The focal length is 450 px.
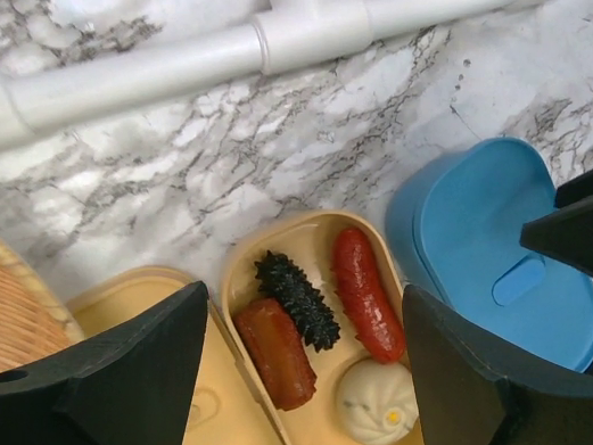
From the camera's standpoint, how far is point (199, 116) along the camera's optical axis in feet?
0.898

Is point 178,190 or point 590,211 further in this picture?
point 178,190

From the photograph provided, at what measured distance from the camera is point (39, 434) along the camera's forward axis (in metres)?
0.063

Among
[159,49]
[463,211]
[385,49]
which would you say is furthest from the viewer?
[385,49]

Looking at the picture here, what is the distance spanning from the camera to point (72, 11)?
25.3 cm

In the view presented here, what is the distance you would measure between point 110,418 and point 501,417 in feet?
0.225

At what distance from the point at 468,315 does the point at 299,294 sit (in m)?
0.109

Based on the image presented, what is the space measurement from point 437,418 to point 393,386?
0.190m

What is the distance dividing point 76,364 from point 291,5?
0.230 m

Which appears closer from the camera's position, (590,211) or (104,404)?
(104,404)

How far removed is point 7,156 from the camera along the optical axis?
25.0cm

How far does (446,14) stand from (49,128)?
24.6 centimetres

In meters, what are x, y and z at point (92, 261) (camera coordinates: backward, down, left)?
(-0.264, 0.023, 0.117)

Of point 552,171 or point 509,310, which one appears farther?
point 552,171

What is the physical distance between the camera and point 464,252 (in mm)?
272

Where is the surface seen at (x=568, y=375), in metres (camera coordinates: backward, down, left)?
(-0.072, 0.026, -0.046)

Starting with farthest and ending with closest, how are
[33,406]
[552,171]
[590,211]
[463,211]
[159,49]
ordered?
1. [552,171]
2. [463,211]
3. [159,49]
4. [590,211]
5. [33,406]

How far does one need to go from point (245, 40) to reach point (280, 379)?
0.198 metres

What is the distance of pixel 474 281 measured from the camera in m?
0.275

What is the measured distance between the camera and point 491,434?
0.070 metres

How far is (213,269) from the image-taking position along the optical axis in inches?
11.10

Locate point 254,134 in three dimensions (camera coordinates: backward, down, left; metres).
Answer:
(-0.283, -0.055, 0.026)

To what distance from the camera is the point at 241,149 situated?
11.08 inches
